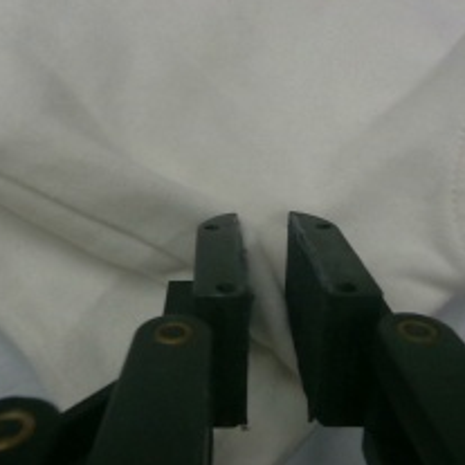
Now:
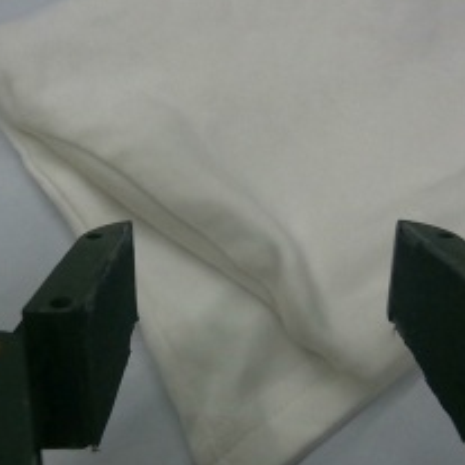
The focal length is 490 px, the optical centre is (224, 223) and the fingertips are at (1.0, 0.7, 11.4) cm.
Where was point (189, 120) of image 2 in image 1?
[72, 87]
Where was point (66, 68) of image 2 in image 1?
out of view
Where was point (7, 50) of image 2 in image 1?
out of view
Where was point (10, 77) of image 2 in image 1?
out of view
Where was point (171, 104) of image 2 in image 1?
[44, 68]
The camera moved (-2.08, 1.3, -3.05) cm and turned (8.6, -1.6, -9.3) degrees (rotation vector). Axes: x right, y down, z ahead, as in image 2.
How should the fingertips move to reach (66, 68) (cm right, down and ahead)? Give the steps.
Same point in image 1: out of view, so can't triangulate
Depth ≈ 15.8 cm
Right of the camera = (x - centre x) * depth / focal length = (66 - 224) * 15.8 / 490 = -5.1 cm
Down from the camera = (y - centre y) * depth / focal length = (68 - 223) * 15.8 / 490 = -5.0 cm
Offset = (right, down, depth) - fingertips = (-5.1, -5.0, 15.8) - (1.0, 0.7, 11.4) = (-6.1, -5.7, 4.4) cm
Between the fingers? no
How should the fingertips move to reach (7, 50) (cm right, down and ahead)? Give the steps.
Same point in image 1: out of view, so can't triangulate
Depth ≈ 15.8 cm
Right of the camera = (x - centre x) * depth / focal length = (7 - 224) * 15.8 / 490 = -7.0 cm
Down from the camera = (y - centre y) * depth / focal length = (50 - 223) * 15.8 / 490 = -5.6 cm
Offset = (right, down, depth) - fingertips = (-7.0, -5.6, 15.8) - (1.0, 0.7, 11.4) = (-8.0, -6.3, 4.4) cm
Between the fingers? no
